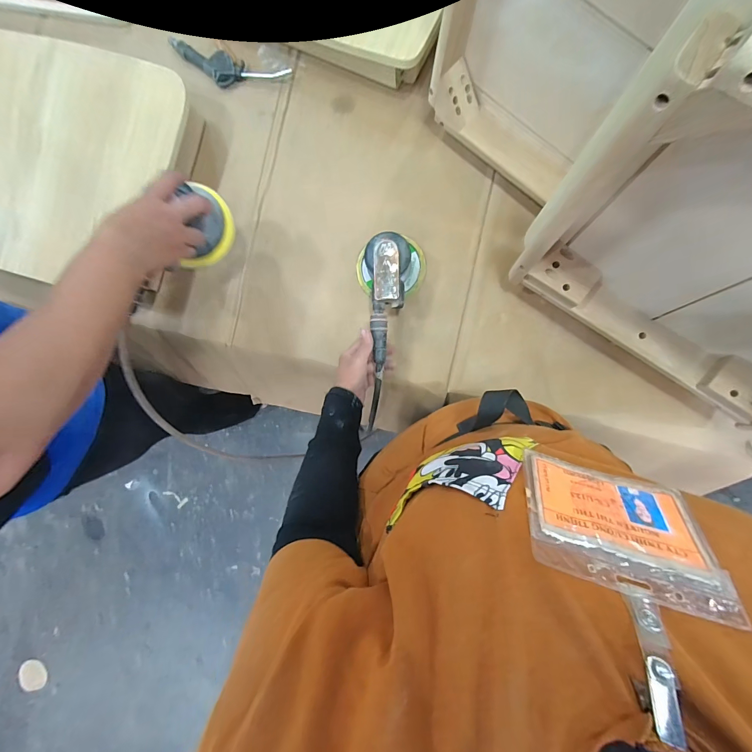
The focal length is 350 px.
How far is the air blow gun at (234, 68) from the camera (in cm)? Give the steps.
Endpoints: (169, 42), (292, 75)
Actual size ≈ 22.6 cm
Size in the image = √((292 − 169)² + (75 − 42)²) = 127 px
Depth = focal length × actual size / size in the image = 350 × 22.6 / 127 = 62.3 cm
